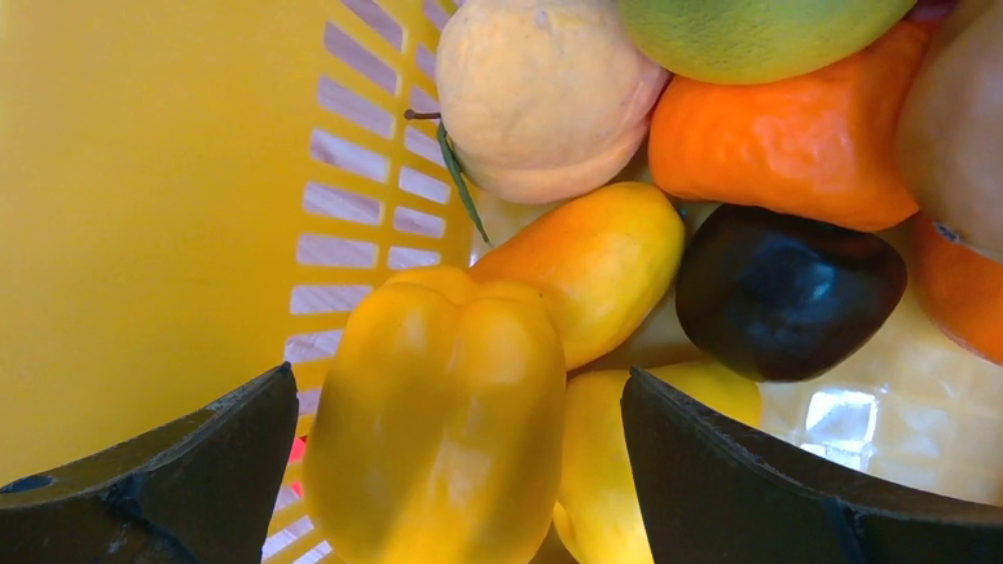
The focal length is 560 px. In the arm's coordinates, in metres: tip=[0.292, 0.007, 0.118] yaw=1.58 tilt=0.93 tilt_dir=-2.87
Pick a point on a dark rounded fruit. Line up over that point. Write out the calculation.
Dark rounded fruit: at (786, 291)
Spot straight below the gripper: (459, 381)
Error right in the picture ≈ 0.086 m
Error up in the picture ≈ 0.026 m
Picture right, in the arm's axes = (cos(yaw), sin(yaw)) = (cos(1.58), sin(1.58)) = (-0.009, 1.000)
Picture up, in the arm's axes = (-sin(yaw), cos(yaw)) = (-1.000, -0.009)
Move = error right × picture right + error up × picture up = 0.086 × (-0.009, 1.000) + 0.026 × (-1.000, -0.009) = (-0.027, 0.086) m
New position = tip + move = (0.292, 0.007) + (-0.027, 0.086) = (0.265, 0.093) m
Distance to move = √((-0.027)² + 0.086²) = 0.090 m
Lined up before moving (within 0.02 m)? 0.090 ≥ 0.02, so no
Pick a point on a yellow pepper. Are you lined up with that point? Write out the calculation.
Yellow pepper: at (443, 427)
Spot straight below the gripper: (459, 381)
Error right in the picture ≈ 0.002 m
Error up in the picture ≈ -0.009 m
Picture right, in the arm's axes = (cos(yaw), sin(yaw)) = (cos(1.58), sin(1.58)) = (-0.009, 1.000)
Picture up, in the arm's axes = (-sin(yaw), cos(yaw)) = (-1.000, -0.009)
Move = error right × picture right + error up × picture up = 0.002 × (-0.009, 1.000) + (-0.009) × (-1.000, -0.009) = (0.009, 0.002) m
New position = tip + move = (0.292, 0.007) + (0.009, 0.002) = (0.301, 0.009) m
Distance to move = √(0.009² + 0.002²) = 0.009 m
Lined up (within 0.02 m)? 0.009 < 0.02, so yes
